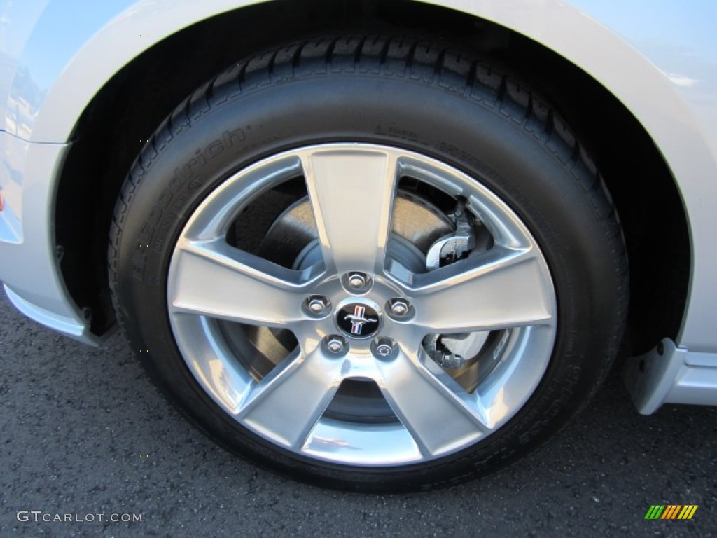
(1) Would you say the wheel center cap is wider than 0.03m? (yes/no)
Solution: Yes.
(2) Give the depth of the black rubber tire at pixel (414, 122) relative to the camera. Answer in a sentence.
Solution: The black rubber tire at pixel (414, 122) has a depth from the camera of 1.20m.
